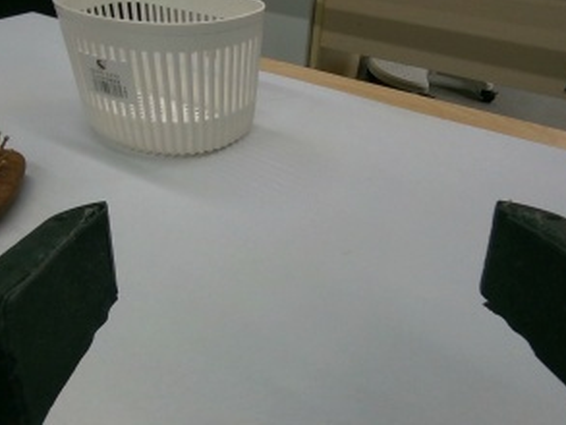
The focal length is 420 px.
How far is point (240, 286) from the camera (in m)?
0.223
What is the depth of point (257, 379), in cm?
18.2
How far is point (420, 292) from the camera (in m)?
0.225
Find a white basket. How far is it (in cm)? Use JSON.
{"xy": [161, 37], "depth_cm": 26.2}
